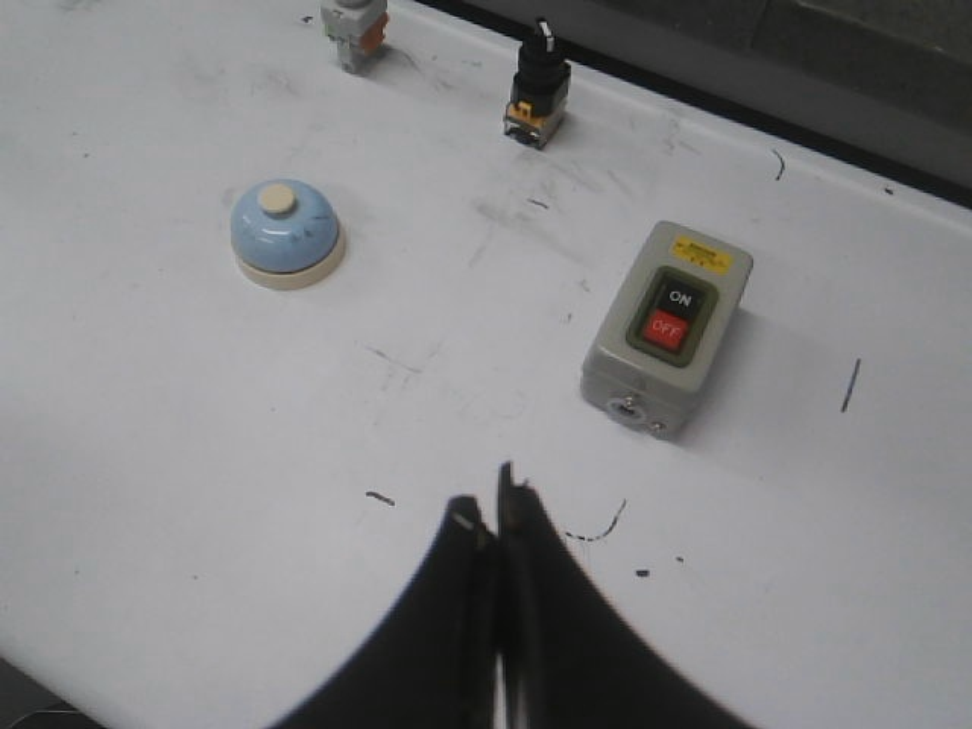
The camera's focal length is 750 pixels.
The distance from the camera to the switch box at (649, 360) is 354 mm.
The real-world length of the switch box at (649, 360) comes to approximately 107 mm.
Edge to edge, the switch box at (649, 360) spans 54 mm.
